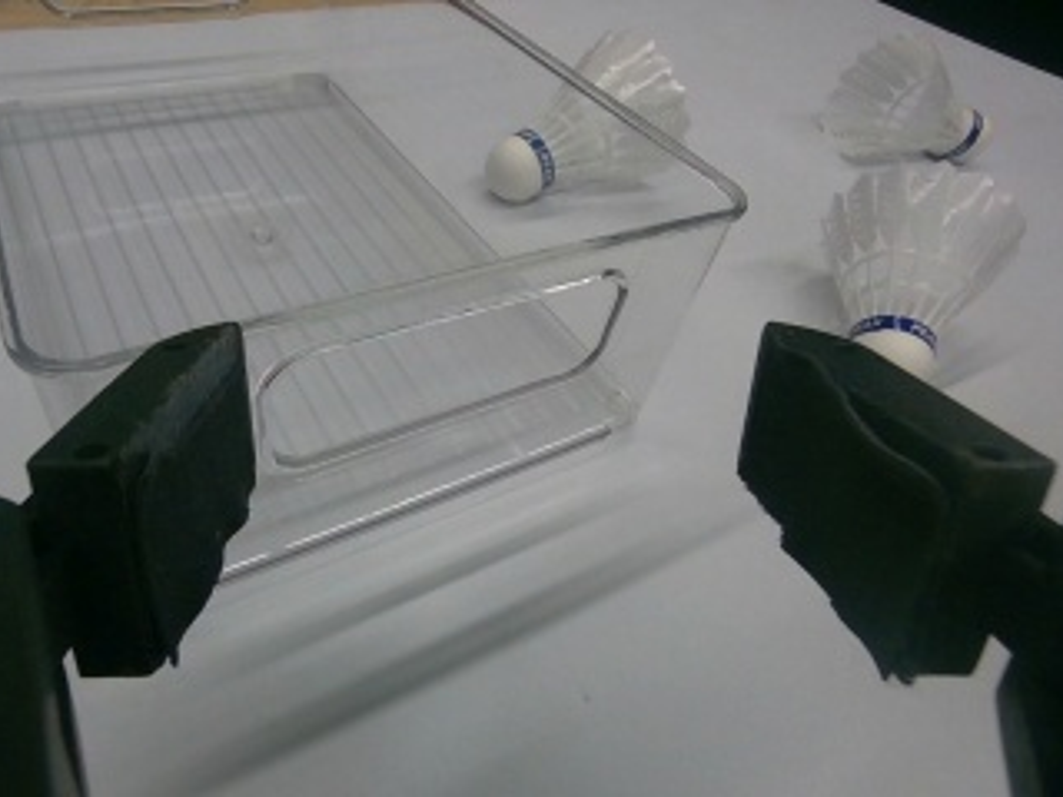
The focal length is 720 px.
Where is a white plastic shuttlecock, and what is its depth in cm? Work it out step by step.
Position in the image: (925, 227)
Endpoints: (834, 199), (974, 294)
Apparent size = sqrt((974 - 834)**2 + (294 - 199)**2) = 169 px
Physical size ~ 5.7 cm
Distance from the camera = focal length * physical size / apparent size = 720 * 5.7 / 169 = 24.3 cm
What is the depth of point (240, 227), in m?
0.265
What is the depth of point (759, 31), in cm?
52.4
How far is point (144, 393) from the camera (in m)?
0.079
